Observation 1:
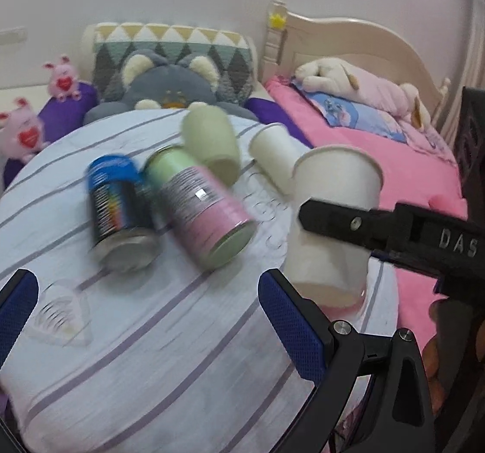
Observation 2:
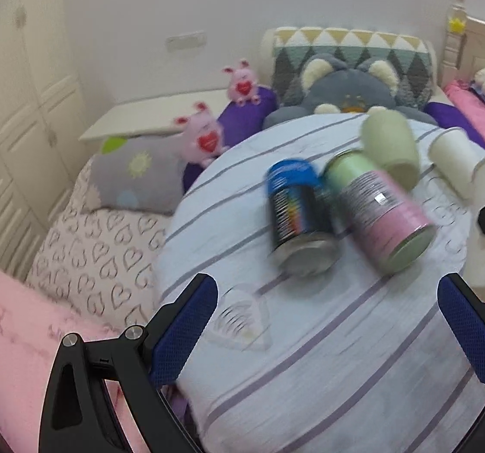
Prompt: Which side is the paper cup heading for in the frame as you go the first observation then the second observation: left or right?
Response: right

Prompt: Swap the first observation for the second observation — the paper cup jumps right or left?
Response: right

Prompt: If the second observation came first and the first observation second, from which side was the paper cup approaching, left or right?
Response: right

